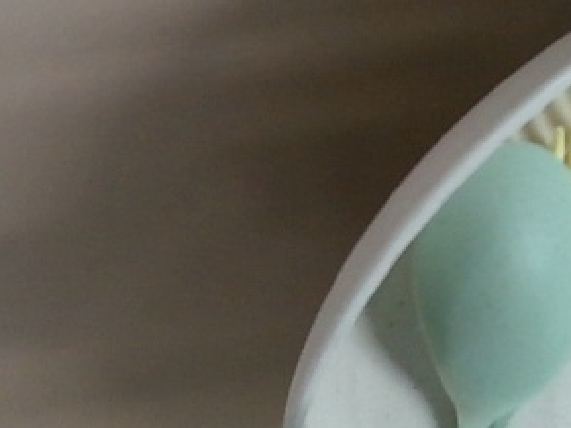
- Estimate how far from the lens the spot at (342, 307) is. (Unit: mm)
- 121 mm.
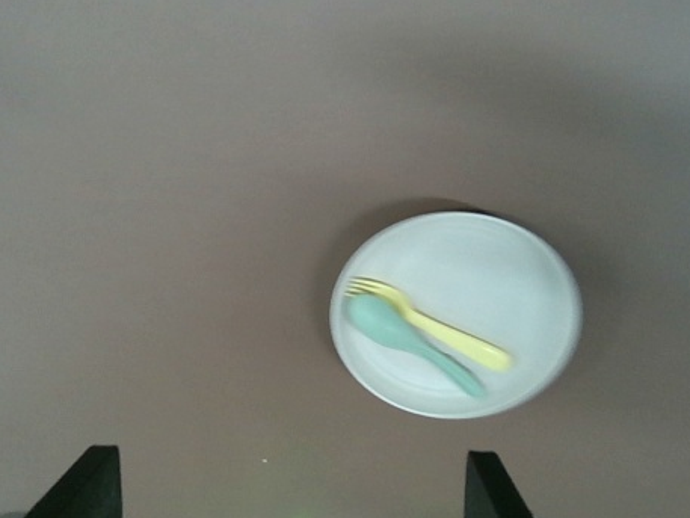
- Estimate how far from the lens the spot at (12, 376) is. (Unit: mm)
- 598 mm.
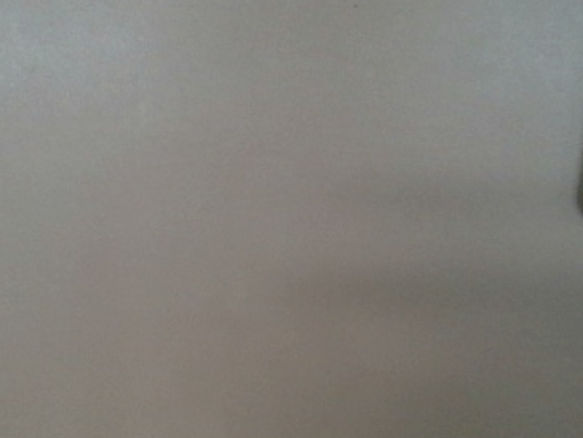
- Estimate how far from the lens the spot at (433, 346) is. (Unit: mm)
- 664 mm.
